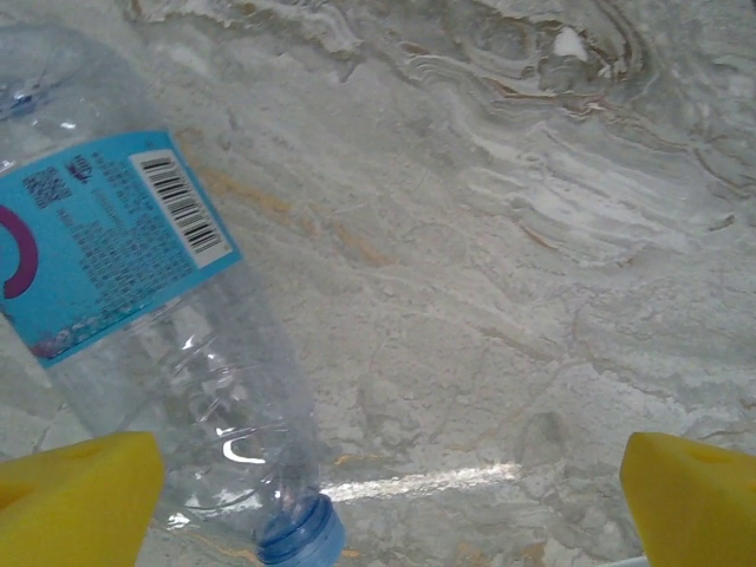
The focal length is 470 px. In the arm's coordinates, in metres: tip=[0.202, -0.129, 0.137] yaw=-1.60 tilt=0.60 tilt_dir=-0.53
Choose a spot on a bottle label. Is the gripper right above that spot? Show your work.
Bottle label: pixel (111, 230)
Going straight down, the gripper lands at: (306, 380)
Error right in the image: about -0.064 m
Error up in the image: about 0.052 m
Image right, in the arm's axes = (cos(yaw), sin(yaw)) = (cos(-1.60), sin(-1.60)) = (-0.029, -1.000)
Image up, in the arm's axes = (-sin(yaw), cos(yaw)) = (1.000, -0.029)
Move = error right * image right + error up * image up = -0.064 * (-0.029, -1.000) + 0.052 * (1.000, -0.029) = (0.054, 0.062) m
New position = tip + move = (0.202, -0.129) + (0.054, 0.062) = (0.256, -0.067) m
Length of the move = sqrt(0.054^2 + 0.062^2) = 0.082 m
Lined up (within 0.02 m)? 0.082 >= 0.02, so no
